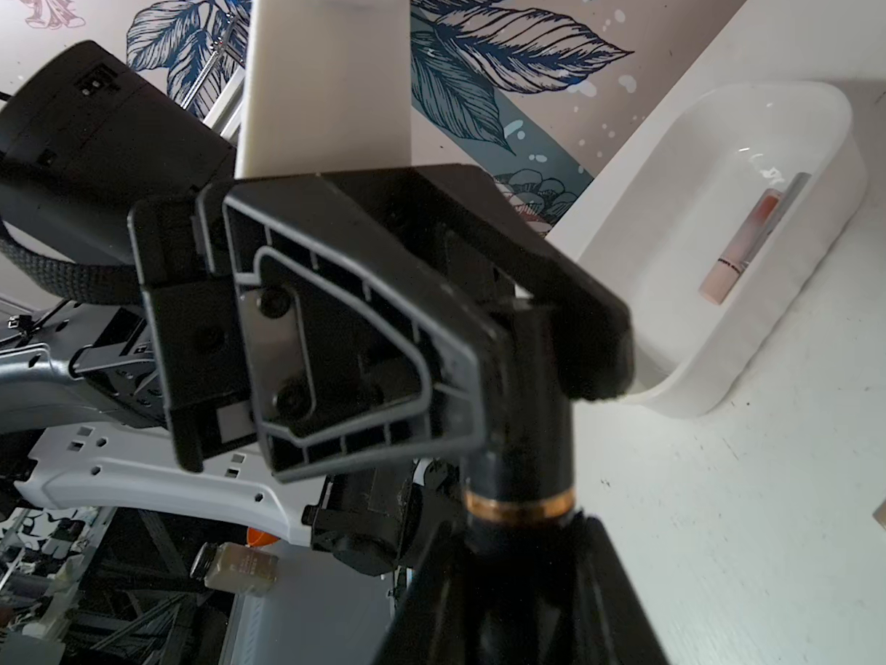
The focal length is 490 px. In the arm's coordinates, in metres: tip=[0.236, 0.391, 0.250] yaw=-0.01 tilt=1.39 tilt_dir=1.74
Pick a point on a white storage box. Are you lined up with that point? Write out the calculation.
White storage box: pixel (760, 132)
Spot straight below the gripper: below the picture
Offset right in the picture ≈ 0.082 m
Offset up in the picture ≈ 0.339 m
Picture right, in the arm's axes = (cos(yaw), sin(yaw)) = (cos(-0.01), sin(-0.01)) = (1.000, -0.010)
Picture up, in the arm's axes = (-sin(yaw), cos(yaw)) = (0.010, 1.000)
Move = offset right × picture right + offset up × picture up = 0.082 × (1.000, -0.010) + 0.339 × (0.010, 1.000) = (0.085, 0.338) m
New position = tip + move = (0.236, 0.391) + (0.085, 0.338) = (0.321, 0.729) m
Length of the move = √(0.085² + 0.338²) = 0.349 m
Lined up (within 0.02 m)? 0.349 ≥ 0.02, so no
